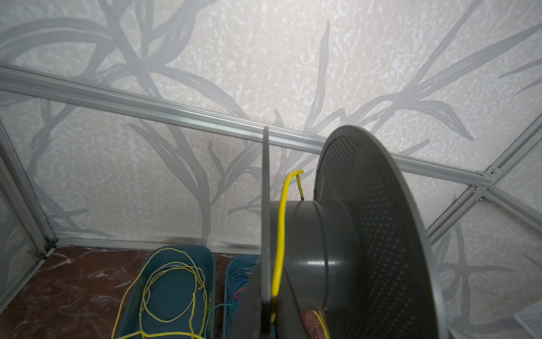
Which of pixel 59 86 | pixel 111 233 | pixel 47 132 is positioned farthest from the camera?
pixel 111 233

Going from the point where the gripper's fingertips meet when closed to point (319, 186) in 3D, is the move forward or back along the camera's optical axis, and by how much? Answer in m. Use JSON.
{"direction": "forward", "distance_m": 0.092}

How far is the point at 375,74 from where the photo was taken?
0.398m

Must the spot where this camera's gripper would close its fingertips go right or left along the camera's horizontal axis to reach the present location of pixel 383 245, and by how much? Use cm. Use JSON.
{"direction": "right", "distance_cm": 5.9}

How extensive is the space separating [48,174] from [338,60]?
655 mm

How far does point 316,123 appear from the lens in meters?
0.441

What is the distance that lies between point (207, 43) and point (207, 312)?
529 mm

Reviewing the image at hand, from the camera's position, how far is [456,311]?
24.83 inches

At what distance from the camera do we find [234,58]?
0.351m

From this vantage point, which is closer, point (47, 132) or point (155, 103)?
point (155, 103)

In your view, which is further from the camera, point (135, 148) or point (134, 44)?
point (135, 148)

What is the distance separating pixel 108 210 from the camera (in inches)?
19.23

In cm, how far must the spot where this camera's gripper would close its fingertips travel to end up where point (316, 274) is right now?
3.9

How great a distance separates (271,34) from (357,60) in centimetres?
17.7

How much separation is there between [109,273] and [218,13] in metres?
0.586

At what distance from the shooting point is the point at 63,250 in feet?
1.556

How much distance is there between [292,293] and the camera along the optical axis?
0.074 m

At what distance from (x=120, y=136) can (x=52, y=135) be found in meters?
0.120

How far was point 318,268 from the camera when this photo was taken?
0.118m

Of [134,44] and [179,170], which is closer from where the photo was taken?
[134,44]

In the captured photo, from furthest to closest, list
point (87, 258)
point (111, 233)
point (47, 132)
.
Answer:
point (111, 233) > point (87, 258) > point (47, 132)

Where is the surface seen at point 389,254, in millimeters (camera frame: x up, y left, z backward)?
(-39, -59, -94)

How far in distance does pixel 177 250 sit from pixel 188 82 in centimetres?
38.1

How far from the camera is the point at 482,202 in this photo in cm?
60.1

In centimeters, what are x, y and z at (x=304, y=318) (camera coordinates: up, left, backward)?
(-36.7, -8.9, -49.8)

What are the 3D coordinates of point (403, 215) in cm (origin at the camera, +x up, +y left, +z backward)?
(-1.9, -5.9, -8.4)

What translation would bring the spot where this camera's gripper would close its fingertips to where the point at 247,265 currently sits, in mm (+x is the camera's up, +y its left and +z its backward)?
(-201, 61, -435)
